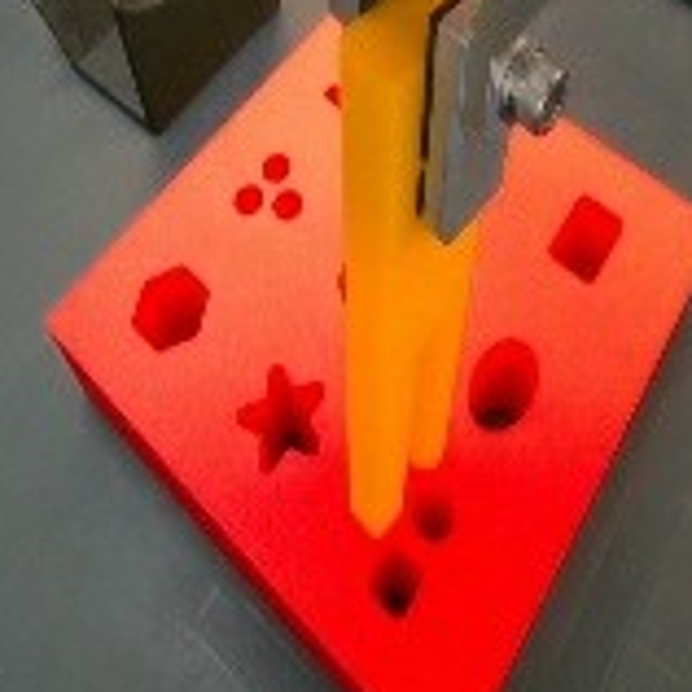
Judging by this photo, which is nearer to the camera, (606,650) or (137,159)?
(606,650)

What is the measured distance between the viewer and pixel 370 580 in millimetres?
266

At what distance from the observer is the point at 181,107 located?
1.441ft

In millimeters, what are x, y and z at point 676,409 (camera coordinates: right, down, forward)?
(165, 24, 336)

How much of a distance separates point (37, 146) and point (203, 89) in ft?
0.35

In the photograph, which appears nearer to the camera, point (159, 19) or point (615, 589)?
point (615, 589)

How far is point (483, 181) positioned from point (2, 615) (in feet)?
0.93

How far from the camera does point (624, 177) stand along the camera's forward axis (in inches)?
13.13

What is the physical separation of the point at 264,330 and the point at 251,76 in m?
0.19

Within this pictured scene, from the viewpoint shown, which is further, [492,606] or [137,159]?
[137,159]

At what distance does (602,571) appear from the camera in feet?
1.01

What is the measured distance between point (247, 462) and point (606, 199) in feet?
0.64

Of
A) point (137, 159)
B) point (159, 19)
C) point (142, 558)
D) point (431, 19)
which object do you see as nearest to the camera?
point (431, 19)

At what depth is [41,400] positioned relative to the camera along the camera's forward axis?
1.188 feet

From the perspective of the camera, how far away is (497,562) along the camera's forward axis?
0.864ft

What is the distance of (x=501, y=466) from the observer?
278 millimetres

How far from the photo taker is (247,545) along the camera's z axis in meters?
0.27

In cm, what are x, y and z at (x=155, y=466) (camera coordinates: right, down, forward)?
(-8.7, 4.1, 32.1)

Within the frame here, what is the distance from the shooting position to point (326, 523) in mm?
275

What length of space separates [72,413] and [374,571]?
0.589 ft

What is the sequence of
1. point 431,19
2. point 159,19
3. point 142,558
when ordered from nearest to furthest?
point 431,19
point 142,558
point 159,19

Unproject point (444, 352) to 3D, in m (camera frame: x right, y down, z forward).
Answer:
(0.029, 0.001, 0.203)

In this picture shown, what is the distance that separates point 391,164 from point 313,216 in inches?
8.15
